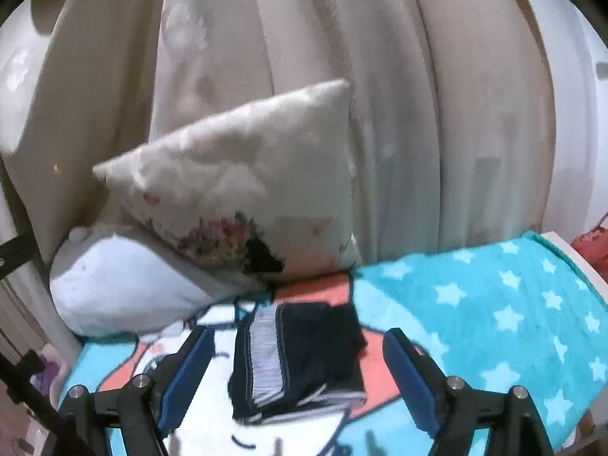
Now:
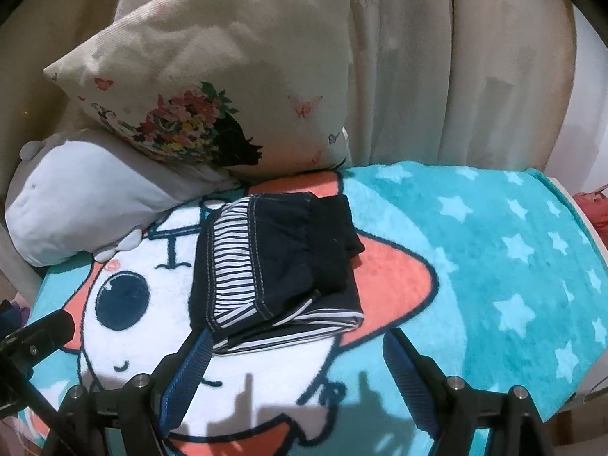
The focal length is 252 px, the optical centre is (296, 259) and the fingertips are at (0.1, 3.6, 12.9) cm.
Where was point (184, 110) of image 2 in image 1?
[221, 231]
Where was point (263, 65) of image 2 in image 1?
[282, 199]
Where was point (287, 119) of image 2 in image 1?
[303, 238]
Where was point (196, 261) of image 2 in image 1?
[235, 355]
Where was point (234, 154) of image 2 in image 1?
[262, 264]
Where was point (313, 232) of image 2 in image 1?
[326, 335]
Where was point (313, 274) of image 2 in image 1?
[326, 366]
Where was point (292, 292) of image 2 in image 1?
[311, 380]
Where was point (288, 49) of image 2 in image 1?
[300, 184]
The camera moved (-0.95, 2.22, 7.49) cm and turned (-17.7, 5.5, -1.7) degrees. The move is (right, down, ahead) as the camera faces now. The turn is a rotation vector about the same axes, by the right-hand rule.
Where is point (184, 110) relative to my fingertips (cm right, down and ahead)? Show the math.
Same point in image 1: (221, 231)
Lens distortion: too large to triangulate
Estimated depth ≈ 21.4 cm
Right of the camera ≈ -11.9 cm
Down from the camera ≈ -15.9 cm
Offset = (right, down, depth) - fingertips = (-11.9, -15.9, 21.4) - (0.1, 3.6, 12.9) = (-12.0, -19.5, 8.5) cm
Between the fingers? no
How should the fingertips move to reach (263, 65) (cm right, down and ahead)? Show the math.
Same point in image 1: (282, 199)
Lens distortion: too large to triangulate
Estimated depth ≈ 18.6 cm
Right of the camera ≈ -3.2 cm
Down from the camera ≈ -18.5 cm
Offset = (right, down, depth) - fingertips = (-3.2, -18.5, 18.6) - (0.1, 3.6, 12.9) = (-3.3, -22.1, 5.7) cm
Between the fingers? no
